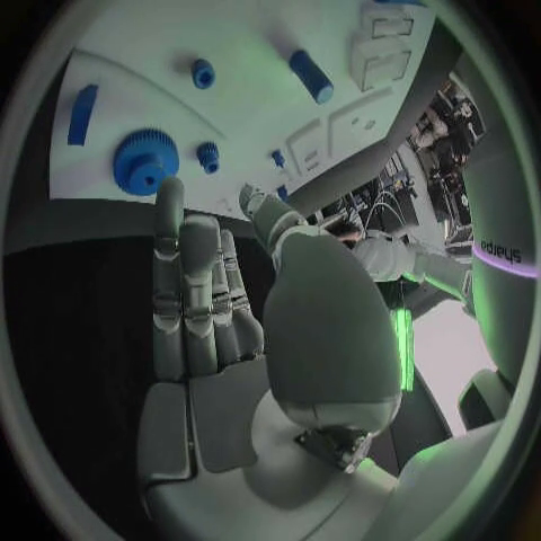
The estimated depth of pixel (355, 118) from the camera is 157 millimetres.
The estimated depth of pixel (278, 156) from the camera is 189 millimetres.
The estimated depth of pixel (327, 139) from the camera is 193 millimetres.
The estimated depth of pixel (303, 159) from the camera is 221 millimetres.
